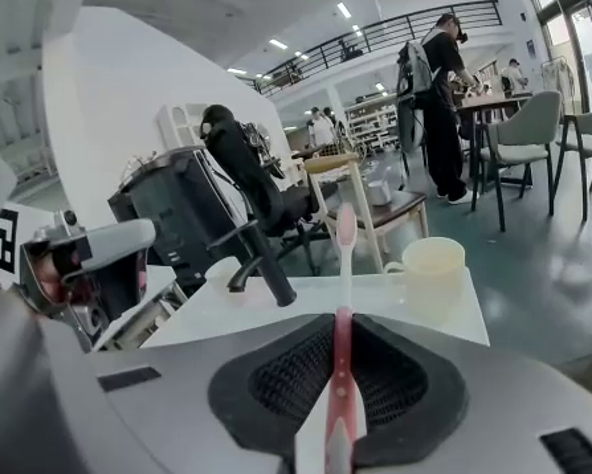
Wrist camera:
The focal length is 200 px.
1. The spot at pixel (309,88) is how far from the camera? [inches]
205.7
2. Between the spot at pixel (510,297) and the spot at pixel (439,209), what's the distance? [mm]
955
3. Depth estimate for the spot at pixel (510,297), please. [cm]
52.1
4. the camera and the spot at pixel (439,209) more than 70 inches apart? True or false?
false
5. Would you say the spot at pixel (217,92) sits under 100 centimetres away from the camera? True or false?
false
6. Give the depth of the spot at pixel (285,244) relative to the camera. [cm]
184.8
